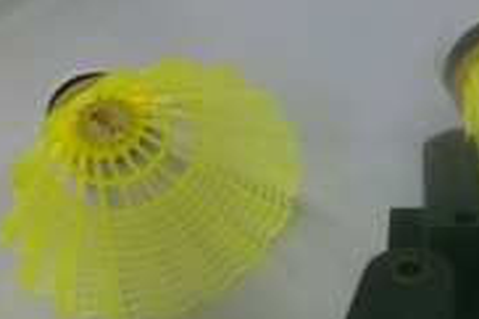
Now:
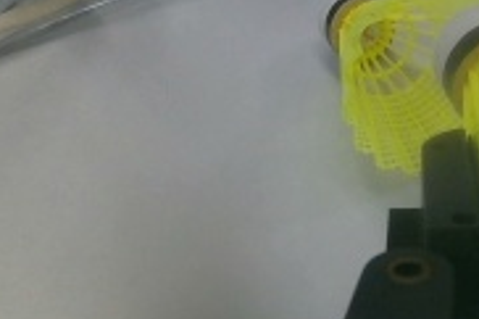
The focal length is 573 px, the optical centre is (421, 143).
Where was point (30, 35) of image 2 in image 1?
out of view
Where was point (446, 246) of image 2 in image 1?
on the gripper
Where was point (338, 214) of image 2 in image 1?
out of view
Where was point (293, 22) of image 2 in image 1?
[34, 111]
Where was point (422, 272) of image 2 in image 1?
on the gripper
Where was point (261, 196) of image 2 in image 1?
out of view
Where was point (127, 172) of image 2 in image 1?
out of view
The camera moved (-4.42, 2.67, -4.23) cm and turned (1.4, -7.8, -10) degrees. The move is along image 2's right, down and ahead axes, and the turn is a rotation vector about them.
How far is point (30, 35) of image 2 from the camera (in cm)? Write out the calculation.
In image 1: out of view, so can't triangulate
Depth ≈ 25.9 cm
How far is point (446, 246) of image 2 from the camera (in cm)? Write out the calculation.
In image 1: it moves with the camera, so can't triangulate
Depth ≈ 7.9 cm
